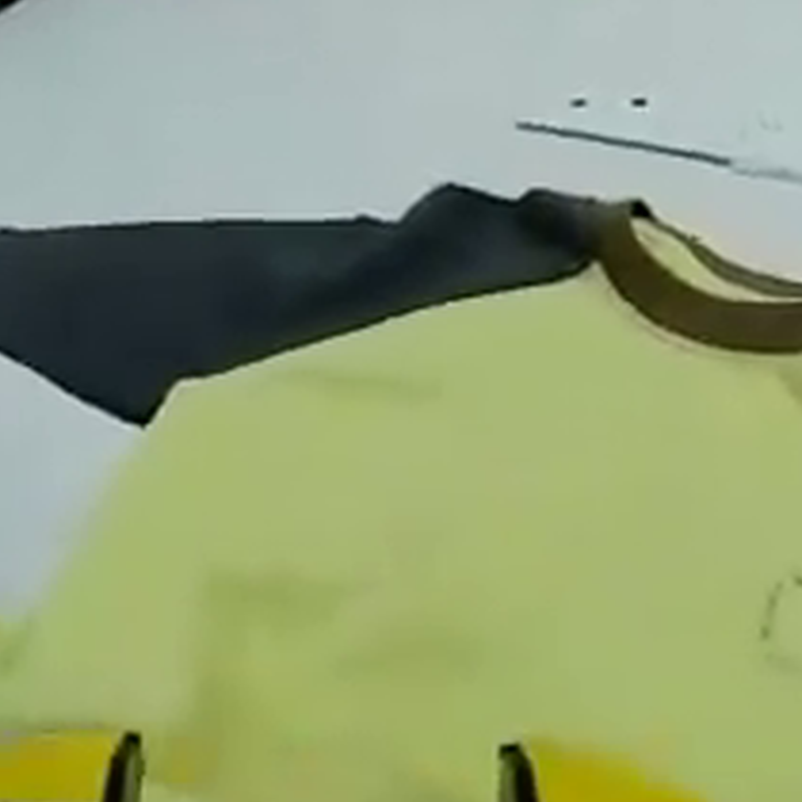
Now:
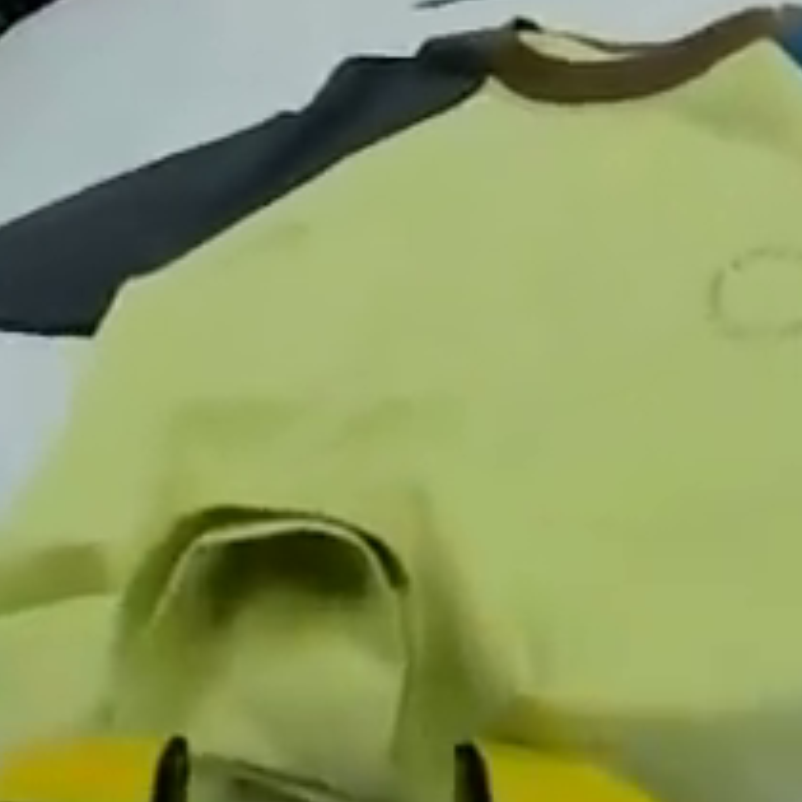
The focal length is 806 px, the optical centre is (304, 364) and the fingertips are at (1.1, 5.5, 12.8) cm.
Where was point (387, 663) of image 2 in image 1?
out of view
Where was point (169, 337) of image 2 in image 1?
[218, 464]
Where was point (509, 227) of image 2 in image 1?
[588, 463]
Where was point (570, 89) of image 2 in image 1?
[677, 315]
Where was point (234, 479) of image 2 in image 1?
[267, 676]
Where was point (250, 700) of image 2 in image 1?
out of view
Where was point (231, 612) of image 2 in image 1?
out of view
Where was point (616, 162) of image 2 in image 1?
[704, 416]
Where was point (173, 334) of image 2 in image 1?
[222, 460]
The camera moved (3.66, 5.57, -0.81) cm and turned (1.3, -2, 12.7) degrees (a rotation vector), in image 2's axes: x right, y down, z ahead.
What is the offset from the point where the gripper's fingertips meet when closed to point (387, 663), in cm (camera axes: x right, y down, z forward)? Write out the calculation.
Match in image 1: out of view, so can't triangulate
Depth ≈ 13.7 cm
Right of the camera ≈ 1.5 cm
Down from the camera ≈ 5.4 cm
From the fingertips = (right, down, depth) - fingertips = (1.5, 5.4, 13.7) - (1.1, 5.5, 12.8) = (0.4, -0.1, 0.9) cm
Between the fingers? maybe
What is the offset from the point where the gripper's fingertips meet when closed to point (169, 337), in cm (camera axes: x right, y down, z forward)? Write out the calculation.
Match in image 1: (218, 464)
Lens distortion: small
Without the rotation = (218, 464) rotated by (-1.3, 2, -12.7) degrees = (272, 496)
Disparity in y = 496 - 337 = 159 px
Pixels from centre = 496 - 364 = 132 px
Depth = (focal length · move down - pixels from centre · move ahead) / disparity = (806 · 5.57 - 132 · (-0.81)) / 159 = (4489.42 - (-106.92)) / 159 = 4596.34 / 159 = 28.9 cm
Right of the camera = (x - centre x) · depth / focal length = (169 - 304) · 28.9 / 806 = -4.8 cm
Down from the camera = (y - centre y) · depth / focal length = (337 - 364) · 28.9 / 806 = -1.0 cm
From the fingertips = (right, down, depth) - fingertips = (-4.8, -1.0, 28.9) - (1.1, 5.5, 12.8) = (-5.9, -6.5, 16.1) cm
Between the fingers? no
